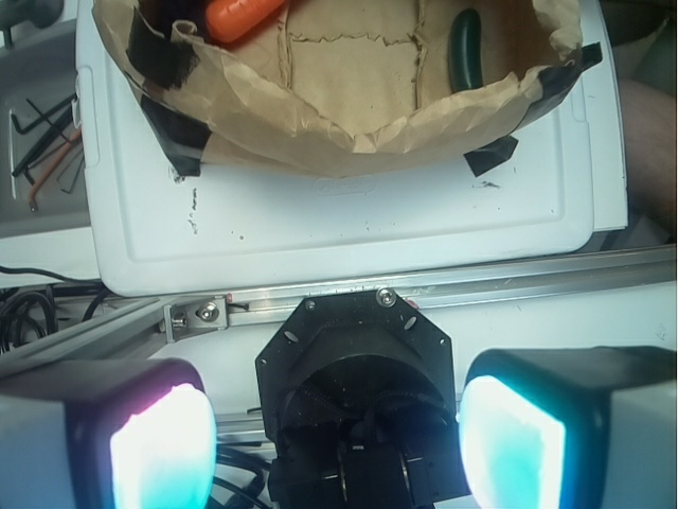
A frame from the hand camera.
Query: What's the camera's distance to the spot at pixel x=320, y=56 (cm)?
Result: 25.8 cm
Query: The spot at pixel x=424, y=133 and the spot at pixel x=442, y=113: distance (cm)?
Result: 1.1 cm
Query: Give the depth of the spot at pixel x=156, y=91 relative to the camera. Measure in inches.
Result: 6.0 in
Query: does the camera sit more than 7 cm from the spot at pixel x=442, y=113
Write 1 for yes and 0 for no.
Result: 1
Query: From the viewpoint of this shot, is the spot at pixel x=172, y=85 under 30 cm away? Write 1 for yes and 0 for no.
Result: 1
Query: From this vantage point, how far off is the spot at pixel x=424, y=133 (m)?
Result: 0.158 m
